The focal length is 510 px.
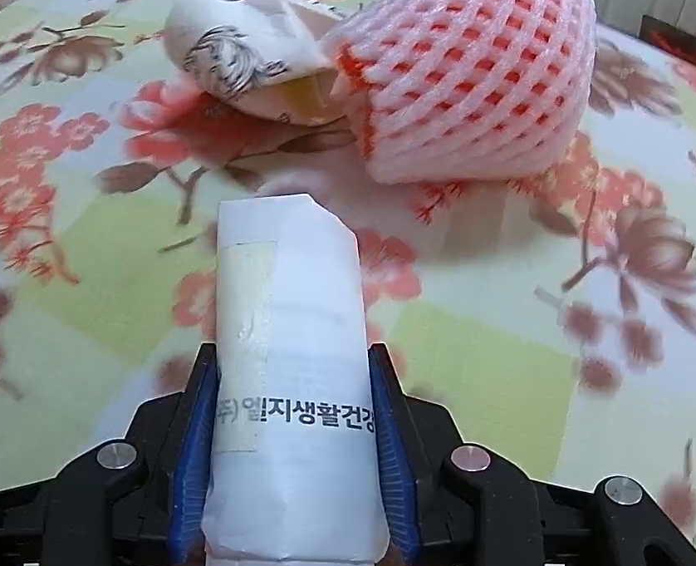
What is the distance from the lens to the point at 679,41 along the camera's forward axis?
42.60 inches

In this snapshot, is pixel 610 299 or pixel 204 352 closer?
pixel 204 352

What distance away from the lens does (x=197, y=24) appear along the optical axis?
0.161 meters

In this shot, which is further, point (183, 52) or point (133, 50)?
point (133, 50)

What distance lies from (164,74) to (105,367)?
0.489ft

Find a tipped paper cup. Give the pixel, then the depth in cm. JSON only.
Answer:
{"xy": [238, 53], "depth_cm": 15.7}

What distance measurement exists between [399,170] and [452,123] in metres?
0.022

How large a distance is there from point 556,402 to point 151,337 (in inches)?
4.61

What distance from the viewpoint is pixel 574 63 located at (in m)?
0.134

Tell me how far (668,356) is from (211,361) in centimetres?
14.3

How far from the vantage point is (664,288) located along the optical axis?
6.40 inches

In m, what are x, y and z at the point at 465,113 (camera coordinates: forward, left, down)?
(0.134, -0.033, -0.046)

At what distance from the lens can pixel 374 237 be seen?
0.543 ft

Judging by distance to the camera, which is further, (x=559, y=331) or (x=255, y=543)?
(x=559, y=331)

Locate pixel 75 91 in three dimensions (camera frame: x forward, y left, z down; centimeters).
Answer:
(20.5, 12.7, -8.9)

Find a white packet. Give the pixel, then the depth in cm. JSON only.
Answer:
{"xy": [288, 352], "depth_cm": 10.5}

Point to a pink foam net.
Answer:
(477, 61)

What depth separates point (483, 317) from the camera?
0.151 metres

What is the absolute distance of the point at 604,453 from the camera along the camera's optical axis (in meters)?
0.127

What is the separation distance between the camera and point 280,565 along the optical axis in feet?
0.265
